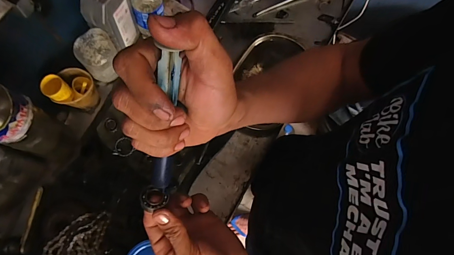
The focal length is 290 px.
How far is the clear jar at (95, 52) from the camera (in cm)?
58.3
